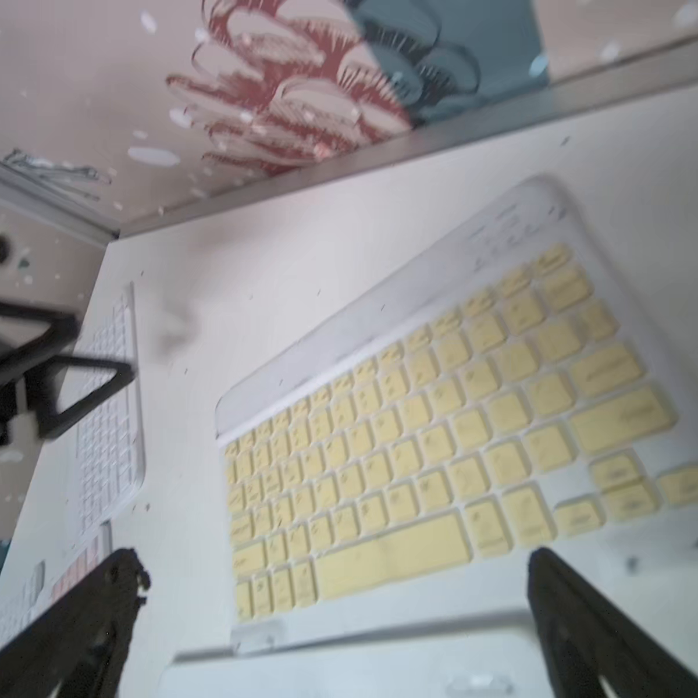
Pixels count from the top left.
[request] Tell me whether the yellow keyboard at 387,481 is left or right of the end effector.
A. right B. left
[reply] A
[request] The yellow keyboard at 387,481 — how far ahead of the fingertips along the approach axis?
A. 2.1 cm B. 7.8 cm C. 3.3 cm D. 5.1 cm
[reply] B
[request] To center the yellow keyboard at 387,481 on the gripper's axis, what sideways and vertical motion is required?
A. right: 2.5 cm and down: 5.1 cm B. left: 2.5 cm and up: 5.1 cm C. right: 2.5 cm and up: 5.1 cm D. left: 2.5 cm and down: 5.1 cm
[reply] A
